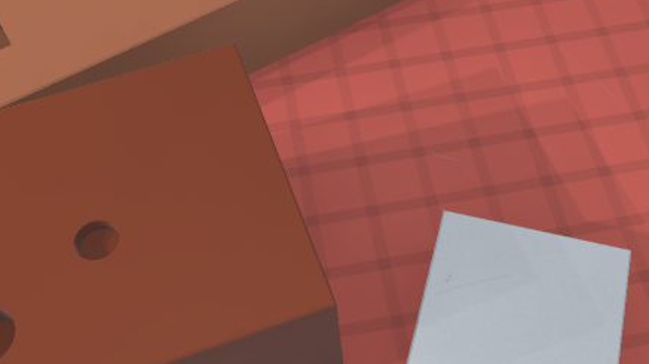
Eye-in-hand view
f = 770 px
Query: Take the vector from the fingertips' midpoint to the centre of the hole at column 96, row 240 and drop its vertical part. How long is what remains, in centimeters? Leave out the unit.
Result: 6.9
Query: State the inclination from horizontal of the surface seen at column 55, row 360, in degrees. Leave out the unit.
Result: 0
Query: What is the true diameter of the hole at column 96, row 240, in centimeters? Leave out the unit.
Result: 0.9
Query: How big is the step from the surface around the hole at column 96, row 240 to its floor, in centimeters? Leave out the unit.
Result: 0.3
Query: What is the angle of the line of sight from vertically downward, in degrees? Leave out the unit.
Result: 33
